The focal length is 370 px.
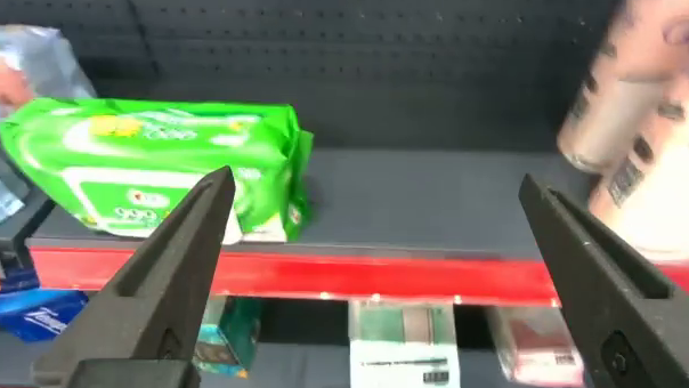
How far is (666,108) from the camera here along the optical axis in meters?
0.245

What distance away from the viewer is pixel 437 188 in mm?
365

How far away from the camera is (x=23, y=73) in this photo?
0.351 m

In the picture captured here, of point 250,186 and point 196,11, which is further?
point 196,11

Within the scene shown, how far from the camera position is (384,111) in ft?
1.512

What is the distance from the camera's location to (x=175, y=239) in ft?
0.328

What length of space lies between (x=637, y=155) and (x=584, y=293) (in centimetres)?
23.8

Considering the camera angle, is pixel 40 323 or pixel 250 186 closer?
pixel 250 186

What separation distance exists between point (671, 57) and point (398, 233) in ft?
0.806

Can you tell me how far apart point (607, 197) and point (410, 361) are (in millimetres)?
393

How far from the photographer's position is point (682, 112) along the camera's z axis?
23.0cm

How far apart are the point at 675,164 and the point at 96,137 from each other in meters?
0.378

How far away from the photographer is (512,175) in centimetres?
38.1

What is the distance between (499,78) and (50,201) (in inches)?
20.30

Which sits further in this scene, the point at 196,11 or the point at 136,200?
the point at 196,11

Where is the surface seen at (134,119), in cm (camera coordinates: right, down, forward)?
(-14.5, -5.1, 26.5)

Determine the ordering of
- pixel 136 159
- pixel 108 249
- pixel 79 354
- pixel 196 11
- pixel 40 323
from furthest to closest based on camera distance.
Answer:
pixel 40 323, pixel 196 11, pixel 108 249, pixel 136 159, pixel 79 354

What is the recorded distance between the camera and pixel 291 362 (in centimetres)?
61.8

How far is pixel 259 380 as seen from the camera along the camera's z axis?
59.3 centimetres

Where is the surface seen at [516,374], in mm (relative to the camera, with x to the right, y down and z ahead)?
(275, 289, 593)

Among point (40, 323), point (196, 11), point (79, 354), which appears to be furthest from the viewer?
point (40, 323)

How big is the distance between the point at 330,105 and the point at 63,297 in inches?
19.32

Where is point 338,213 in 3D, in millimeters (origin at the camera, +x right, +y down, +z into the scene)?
(-5, 18, 340)
